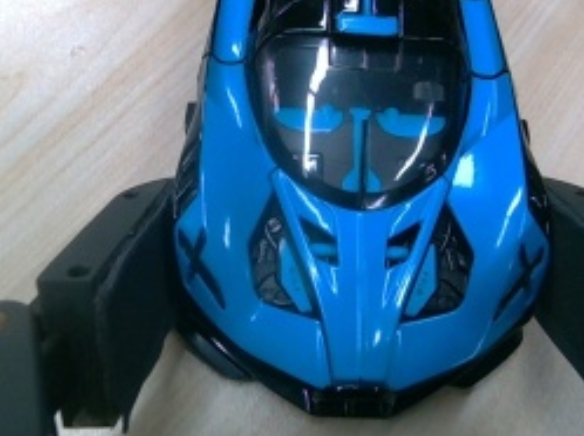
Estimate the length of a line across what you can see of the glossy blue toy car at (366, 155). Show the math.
Physical size ≈ 5.7 cm
Endpoints: (181, 155), (528, 155)
Apparent size = 528 - 181 = 347 px
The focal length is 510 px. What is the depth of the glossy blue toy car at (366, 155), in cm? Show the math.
Depth = focal length · physical size / apparent size = 510 · 5.7 / 347 = 8.4 cm
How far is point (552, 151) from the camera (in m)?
0.126
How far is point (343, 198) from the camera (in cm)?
7.8
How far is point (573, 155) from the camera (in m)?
0.126
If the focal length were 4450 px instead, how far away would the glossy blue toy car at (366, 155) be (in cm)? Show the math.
Depth = focal length · physical size / apparent size = 4450 · 5.7 / 347 = 73.1 cm
